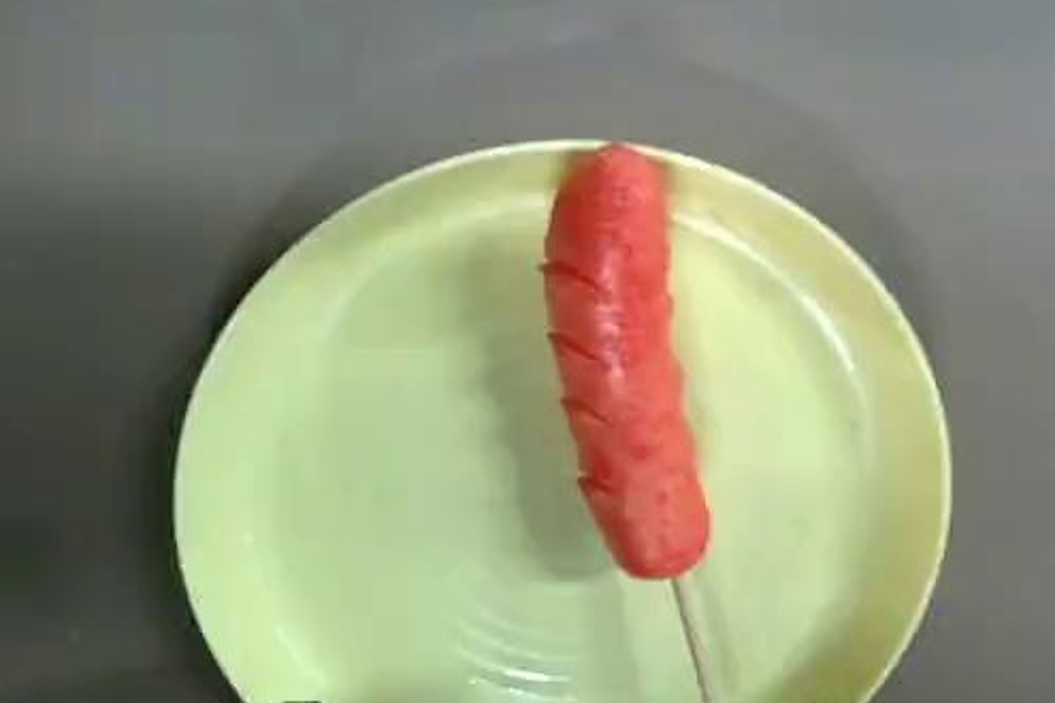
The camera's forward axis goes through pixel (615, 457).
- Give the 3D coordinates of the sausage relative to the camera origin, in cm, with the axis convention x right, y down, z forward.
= (0.3, -1.8, 17.4)
